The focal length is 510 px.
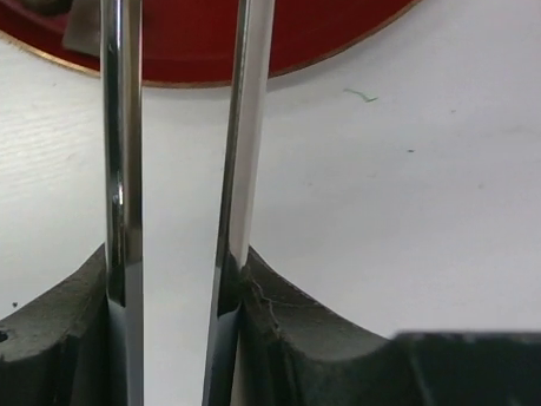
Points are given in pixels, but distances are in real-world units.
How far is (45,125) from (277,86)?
0.114m

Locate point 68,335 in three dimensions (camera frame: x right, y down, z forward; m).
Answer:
(-0.029, 0.019, 0.071)

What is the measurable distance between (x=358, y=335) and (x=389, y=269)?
222 mm

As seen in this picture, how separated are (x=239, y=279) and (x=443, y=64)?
19.9 centimetres

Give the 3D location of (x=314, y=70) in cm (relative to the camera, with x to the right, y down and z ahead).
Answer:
(2.0, -6.4, 25.0)

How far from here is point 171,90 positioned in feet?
0.782

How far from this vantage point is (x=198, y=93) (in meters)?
0.242

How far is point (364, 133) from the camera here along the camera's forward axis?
0.266 m

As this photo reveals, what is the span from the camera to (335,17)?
0.238m

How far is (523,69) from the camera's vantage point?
0.892ft

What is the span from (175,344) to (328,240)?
10.2 centimetres

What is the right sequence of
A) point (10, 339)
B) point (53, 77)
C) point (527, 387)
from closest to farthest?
point (527, 387) < point (10, 339) < point (53, 77)

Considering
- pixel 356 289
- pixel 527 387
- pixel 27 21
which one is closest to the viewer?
pixel 527 387

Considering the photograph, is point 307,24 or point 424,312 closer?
point 307,24

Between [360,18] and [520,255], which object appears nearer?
[360,18]

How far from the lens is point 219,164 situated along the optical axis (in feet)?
0.840

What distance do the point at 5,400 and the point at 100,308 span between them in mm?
42

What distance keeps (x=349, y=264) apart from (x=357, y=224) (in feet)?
0.077

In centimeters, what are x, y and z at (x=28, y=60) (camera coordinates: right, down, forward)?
(-11.2, -6.6, 21.9)

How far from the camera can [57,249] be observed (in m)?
0.252

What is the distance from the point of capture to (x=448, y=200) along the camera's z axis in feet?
0.944

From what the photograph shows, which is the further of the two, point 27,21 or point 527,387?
point 27,21

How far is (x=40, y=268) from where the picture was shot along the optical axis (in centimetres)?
25.4
